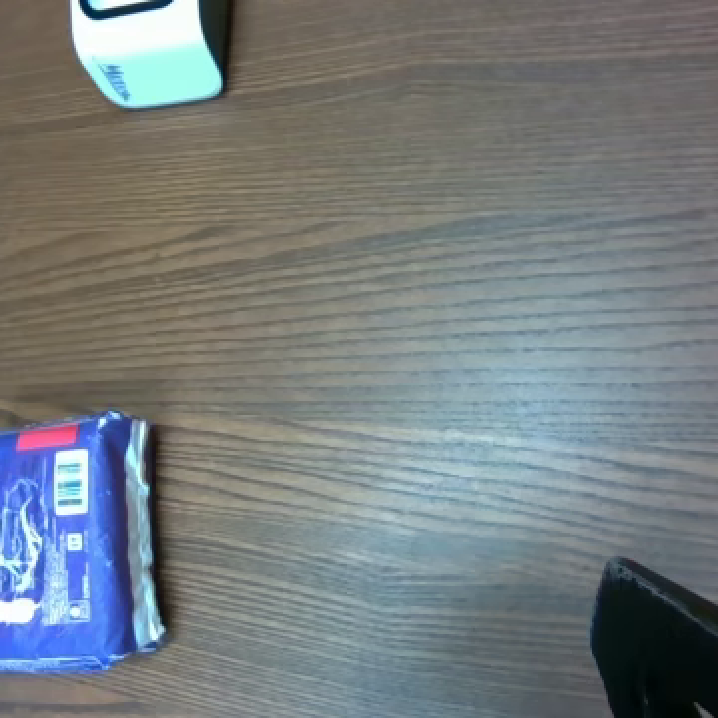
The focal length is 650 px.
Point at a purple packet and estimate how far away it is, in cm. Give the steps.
Location: (40, 487)
Endpoints: (35, 427), (52, 671)
Apparent size = sqrt((52 - 35)^2 + (671 - 427)^2) = 245 px
Physical size ≈ 12.5 cm
Depth = focal length * physical size / apparent size = 650 * 12.5 / 245 = 33.2 cm
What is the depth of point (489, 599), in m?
0.316
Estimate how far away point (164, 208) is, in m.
0.431
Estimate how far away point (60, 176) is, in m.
0.466
